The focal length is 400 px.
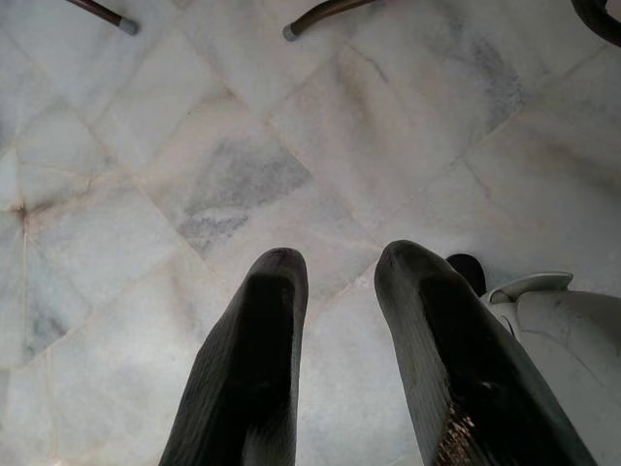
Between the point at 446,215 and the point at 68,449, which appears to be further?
the point at 68,449

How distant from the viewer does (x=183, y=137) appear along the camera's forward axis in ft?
2.406

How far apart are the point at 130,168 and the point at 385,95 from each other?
49.1cm

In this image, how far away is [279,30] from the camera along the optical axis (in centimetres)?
70.9

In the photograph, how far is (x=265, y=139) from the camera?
0.702 metres

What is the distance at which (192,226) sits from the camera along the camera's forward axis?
28.34 inches

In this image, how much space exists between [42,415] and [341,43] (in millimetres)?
893

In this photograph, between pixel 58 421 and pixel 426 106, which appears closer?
pixel 426 106

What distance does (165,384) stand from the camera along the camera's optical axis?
71.6 cm

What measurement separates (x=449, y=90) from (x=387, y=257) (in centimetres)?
63.8

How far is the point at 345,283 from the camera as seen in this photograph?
661 millimetres

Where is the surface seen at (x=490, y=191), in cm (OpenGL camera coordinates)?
(28.1, 6.6, -62.9)

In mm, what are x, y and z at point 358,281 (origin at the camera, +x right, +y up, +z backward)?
(74, -79, -657)

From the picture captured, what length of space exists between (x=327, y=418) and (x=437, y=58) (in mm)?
625

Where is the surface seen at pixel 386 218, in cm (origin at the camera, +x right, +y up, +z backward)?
(12.0, 2.3, -65.5)

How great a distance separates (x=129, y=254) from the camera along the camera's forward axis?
74.3 cm

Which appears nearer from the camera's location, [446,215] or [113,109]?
[446,215]

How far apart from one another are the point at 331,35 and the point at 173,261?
1.613ft

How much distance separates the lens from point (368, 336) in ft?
2.127

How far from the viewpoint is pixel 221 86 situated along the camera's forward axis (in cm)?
72.4

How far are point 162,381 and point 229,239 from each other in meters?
0.287
